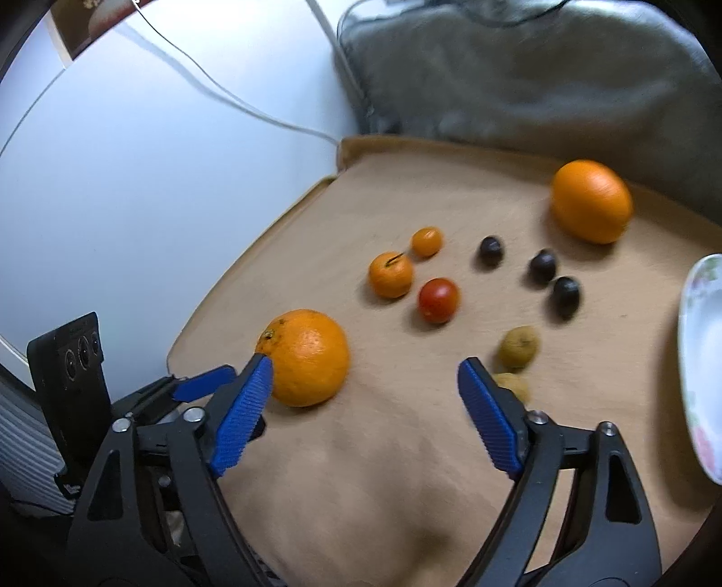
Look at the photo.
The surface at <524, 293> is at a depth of 180 millimeters.
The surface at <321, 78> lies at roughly 315 millimeters from the camera.
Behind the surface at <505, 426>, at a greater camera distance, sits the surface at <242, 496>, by 94 millimeters.
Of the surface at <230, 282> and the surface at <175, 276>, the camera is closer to the surface at <175, 276>.
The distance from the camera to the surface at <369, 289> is 244 millimeters.
